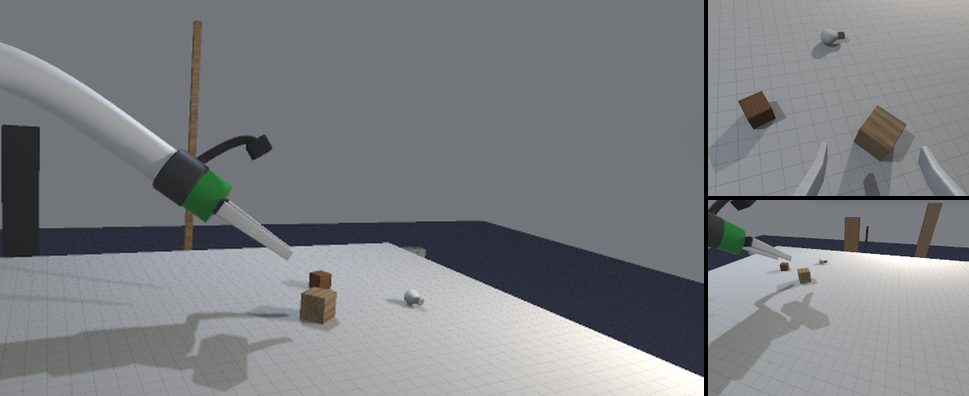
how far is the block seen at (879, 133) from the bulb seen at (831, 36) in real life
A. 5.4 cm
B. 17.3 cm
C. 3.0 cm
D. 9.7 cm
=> B
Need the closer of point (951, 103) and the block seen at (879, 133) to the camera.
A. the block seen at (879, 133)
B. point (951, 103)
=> A
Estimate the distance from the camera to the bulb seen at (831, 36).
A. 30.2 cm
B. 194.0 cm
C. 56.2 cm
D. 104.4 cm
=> A
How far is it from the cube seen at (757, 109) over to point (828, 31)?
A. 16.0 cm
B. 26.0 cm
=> A
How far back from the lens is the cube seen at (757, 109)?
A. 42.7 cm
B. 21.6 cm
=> B
